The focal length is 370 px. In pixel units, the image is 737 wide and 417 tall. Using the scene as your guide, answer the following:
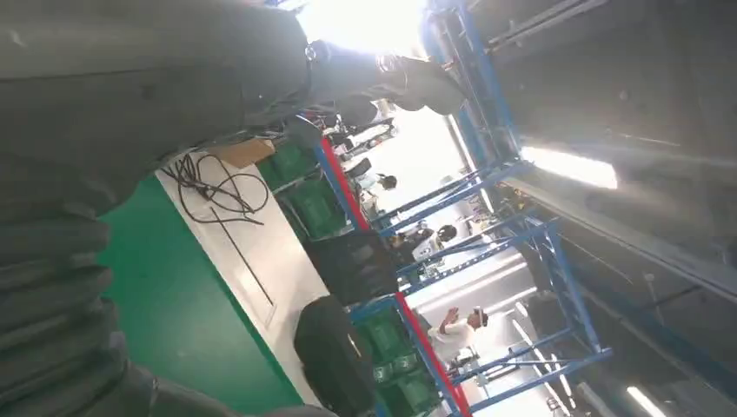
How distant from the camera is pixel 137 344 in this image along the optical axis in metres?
0.442
